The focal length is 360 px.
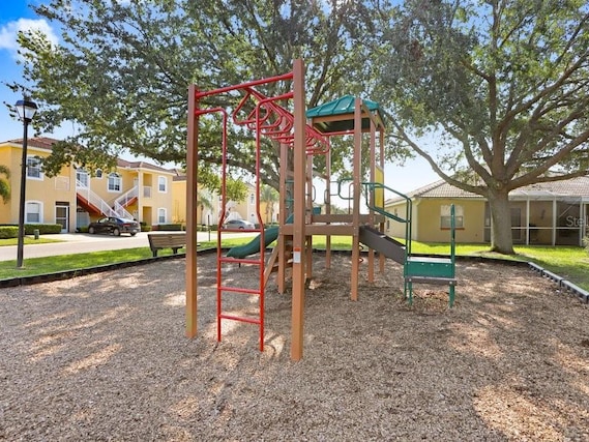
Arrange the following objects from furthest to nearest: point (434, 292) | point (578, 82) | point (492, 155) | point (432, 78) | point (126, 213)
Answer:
point (126, 213) > point (492, 155) > point (578, 82) > point (432, 78) > point (434, 292)

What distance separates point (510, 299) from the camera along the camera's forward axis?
20.4ft

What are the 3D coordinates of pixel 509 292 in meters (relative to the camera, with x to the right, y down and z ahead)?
(4.04, 1.34, 6.78)

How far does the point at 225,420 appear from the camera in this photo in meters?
2.52

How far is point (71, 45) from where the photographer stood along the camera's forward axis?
11.7 metres

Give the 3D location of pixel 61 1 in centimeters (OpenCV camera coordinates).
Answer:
(-719, -678, 1120)

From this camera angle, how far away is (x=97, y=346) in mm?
3926

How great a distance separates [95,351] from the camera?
12.4ft

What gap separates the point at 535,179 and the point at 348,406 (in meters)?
12.4

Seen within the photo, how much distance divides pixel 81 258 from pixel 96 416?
35.2 ft

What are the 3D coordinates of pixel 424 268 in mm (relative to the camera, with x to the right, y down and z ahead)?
(2068, 754, 5725)

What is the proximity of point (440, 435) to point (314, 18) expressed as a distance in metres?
11.6

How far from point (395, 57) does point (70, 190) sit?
1009 inches

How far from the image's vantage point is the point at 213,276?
27.3ft

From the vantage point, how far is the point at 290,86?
12.9 m

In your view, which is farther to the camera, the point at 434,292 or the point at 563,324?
the point at 434,292

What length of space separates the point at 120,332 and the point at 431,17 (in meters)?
9.46

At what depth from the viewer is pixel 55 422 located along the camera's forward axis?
8.16 ft

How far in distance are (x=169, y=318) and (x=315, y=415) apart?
3.07m

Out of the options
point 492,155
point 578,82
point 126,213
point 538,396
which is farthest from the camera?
point 126,213

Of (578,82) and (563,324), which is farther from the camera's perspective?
(578,82)

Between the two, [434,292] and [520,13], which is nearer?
[434,292]

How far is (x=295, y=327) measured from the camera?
11.8 feet
